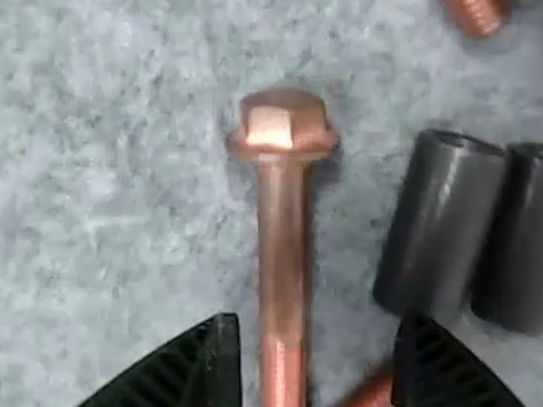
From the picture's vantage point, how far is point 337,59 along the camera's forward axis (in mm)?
125

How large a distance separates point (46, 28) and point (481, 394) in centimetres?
9.6

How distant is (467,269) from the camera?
126 mm

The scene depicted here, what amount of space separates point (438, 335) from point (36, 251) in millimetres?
78

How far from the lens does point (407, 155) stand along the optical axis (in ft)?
0.430

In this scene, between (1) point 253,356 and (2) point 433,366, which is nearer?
(2) point 433,366

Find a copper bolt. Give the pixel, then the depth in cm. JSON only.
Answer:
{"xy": [279, 276], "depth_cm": 12.7}

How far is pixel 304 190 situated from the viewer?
0.124 metres

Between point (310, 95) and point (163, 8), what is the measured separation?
3.0cm

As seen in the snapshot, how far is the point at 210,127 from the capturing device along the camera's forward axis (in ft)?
0.414

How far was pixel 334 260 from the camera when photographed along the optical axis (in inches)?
5.35

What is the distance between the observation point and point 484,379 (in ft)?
0.350

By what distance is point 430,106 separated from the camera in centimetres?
12.9

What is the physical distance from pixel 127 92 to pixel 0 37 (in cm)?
2.3

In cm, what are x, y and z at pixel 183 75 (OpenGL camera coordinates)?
(-1.6, 2.3, -12.3)

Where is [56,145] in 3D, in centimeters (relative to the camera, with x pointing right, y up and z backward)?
(-4.0, 1.1, -12.5)
